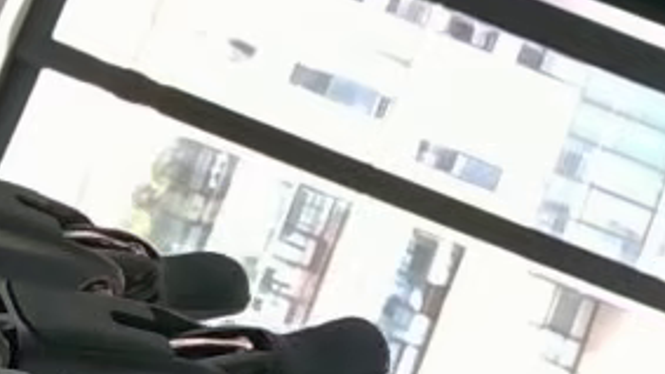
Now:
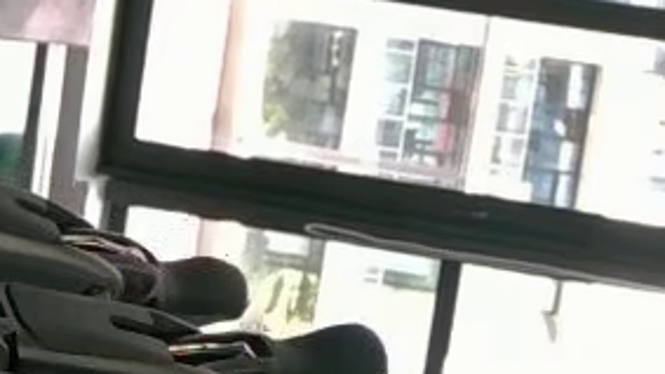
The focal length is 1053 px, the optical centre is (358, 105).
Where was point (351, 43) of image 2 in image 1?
[231, 169]
